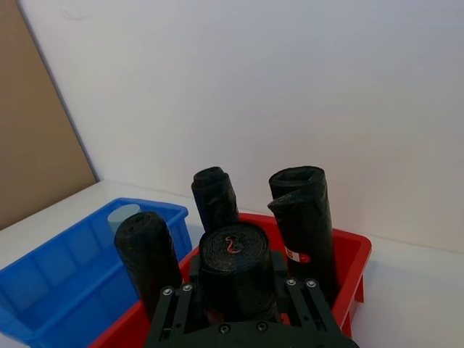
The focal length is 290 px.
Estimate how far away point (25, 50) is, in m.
0.678
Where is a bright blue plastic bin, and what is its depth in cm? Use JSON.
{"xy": [68, 289], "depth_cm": 42.5}
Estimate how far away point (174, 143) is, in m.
0.566
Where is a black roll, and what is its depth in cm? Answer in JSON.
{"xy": [143, 246], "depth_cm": 21.1}
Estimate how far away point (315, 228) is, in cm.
24.0
